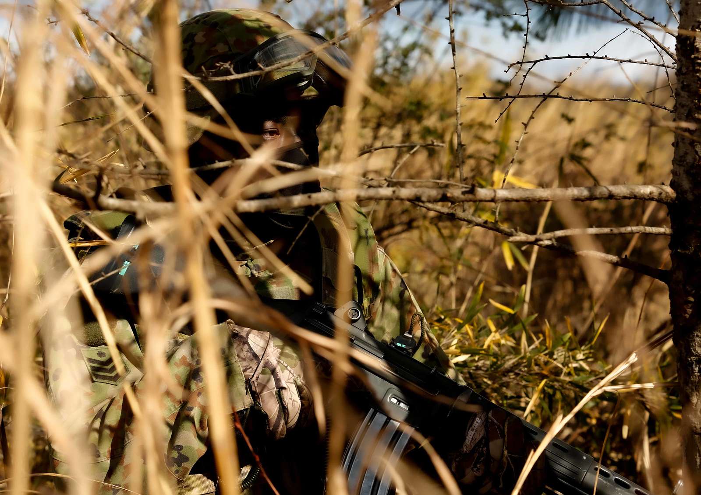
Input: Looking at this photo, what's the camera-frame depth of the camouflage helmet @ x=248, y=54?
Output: 101.5 centimetres.
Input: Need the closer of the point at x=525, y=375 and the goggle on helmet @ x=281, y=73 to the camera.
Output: The goggle on helmet @ x=281, y=73.
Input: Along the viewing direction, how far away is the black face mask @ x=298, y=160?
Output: 103.2 centimetres.
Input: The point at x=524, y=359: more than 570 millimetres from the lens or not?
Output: Yes.
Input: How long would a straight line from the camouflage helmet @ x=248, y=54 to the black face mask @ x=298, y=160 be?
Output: 16.5 centimetres.
